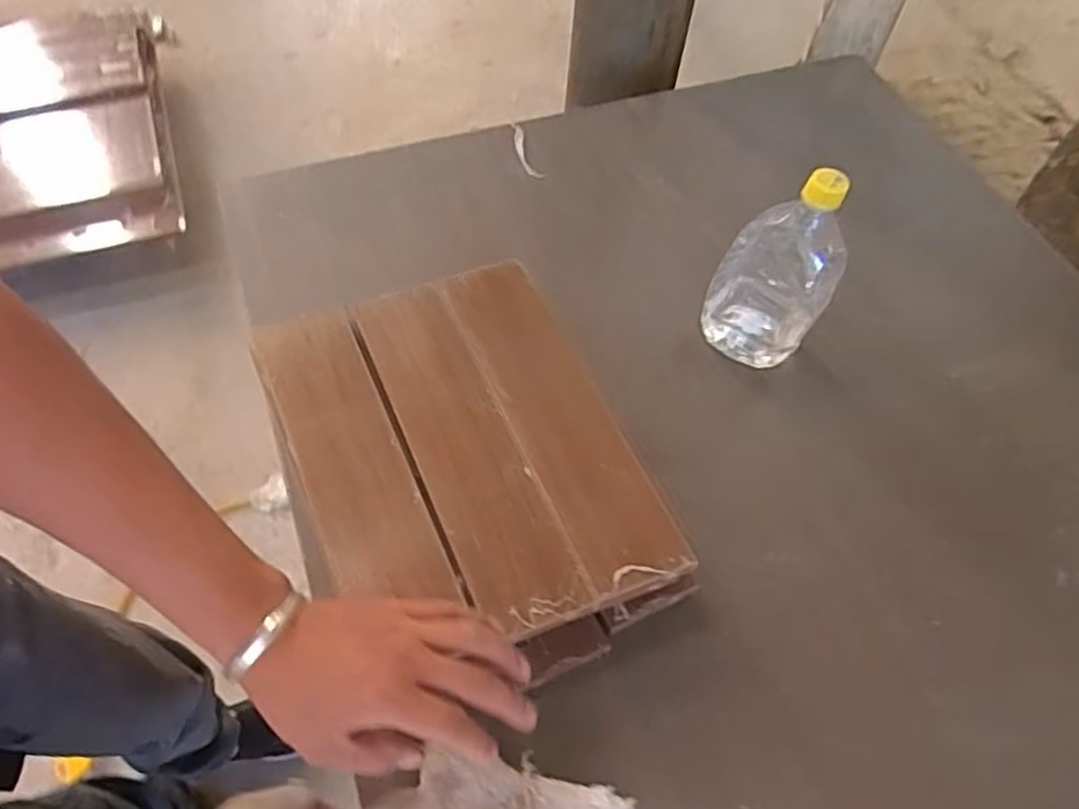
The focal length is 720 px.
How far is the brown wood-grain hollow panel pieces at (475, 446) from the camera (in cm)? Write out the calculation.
Opposite edges: (358, 305), (560, 674)
Actual size: about 34.7 cm
Apparent size = sqrt((560 - 358)^2 + (674 - 305)^2) = 421 px
Distance from the camera = focal length * actual size / apparent size = 720 * 34.7 / 421 = 59.3 cm
